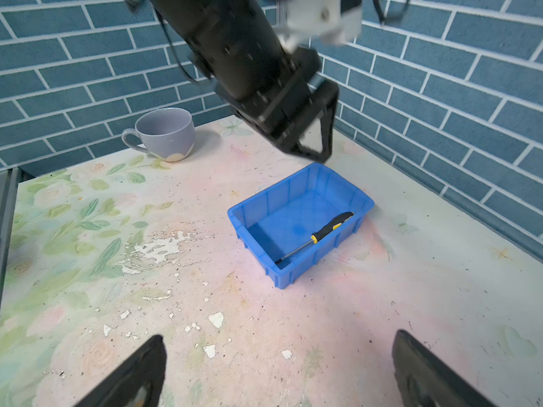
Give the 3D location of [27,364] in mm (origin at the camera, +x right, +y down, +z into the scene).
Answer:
(-298, 183, 271)

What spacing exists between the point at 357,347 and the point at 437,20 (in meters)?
0.49

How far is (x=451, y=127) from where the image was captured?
423mm

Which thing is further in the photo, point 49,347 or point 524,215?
point 524,215

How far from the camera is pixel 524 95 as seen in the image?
1.086ft

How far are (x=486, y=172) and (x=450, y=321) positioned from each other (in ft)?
0.86

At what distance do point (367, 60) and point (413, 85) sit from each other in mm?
123

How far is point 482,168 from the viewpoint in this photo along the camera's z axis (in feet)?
1.33

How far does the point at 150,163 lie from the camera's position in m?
0.54

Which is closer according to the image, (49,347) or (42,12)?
(49,347)

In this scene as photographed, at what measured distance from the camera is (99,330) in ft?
0.97

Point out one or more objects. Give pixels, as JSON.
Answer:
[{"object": "lavender mug", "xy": [166, 133]}, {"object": "screwdriver", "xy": [328, 228]}]

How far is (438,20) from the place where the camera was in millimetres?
381

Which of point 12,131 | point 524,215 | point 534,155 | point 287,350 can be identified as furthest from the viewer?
point 12,131

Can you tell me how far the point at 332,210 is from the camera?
17.13 inches

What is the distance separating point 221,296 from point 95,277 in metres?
0.20

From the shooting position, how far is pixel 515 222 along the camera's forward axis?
0.40 meters

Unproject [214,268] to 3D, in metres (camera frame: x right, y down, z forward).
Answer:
(-0.090, 0.096, 0.358)
